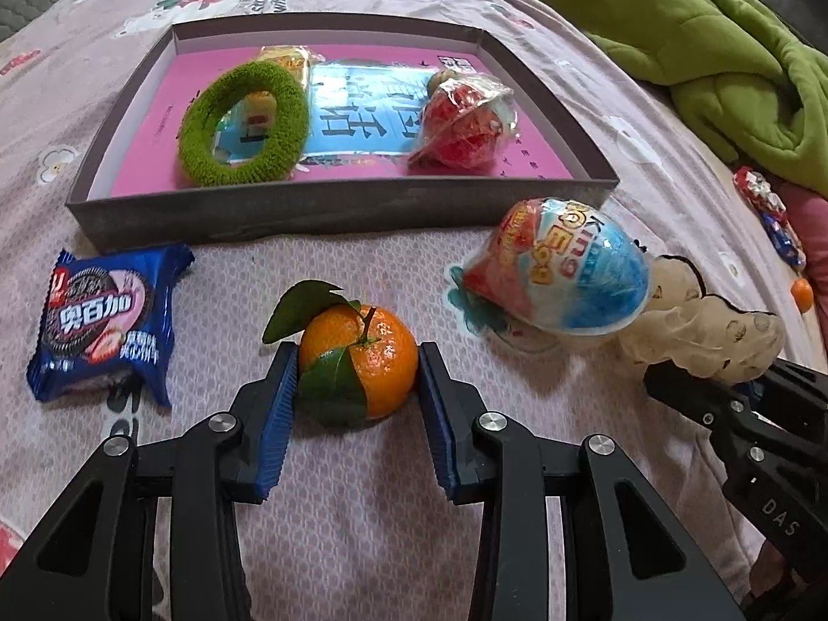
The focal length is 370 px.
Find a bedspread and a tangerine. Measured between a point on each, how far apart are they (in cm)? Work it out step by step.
Bedspread: pixel (359, 535), depth ≈ 9.0 cm
Tangerine: pixel (385, 363), depth ≈ 10.3 cm
Offset across the image ≈ 5.6 cm
Depth offset = 10.3 − 9.0 = 1.3 cm
Distance = √(offset across the image² + depth offset²) = √(5.6² + 1.3²) = 5.7 cm
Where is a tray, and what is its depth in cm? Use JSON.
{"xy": [362, 181], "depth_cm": 14.9}
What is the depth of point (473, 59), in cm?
30.2
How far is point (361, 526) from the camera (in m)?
0.092
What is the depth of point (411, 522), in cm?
9.3
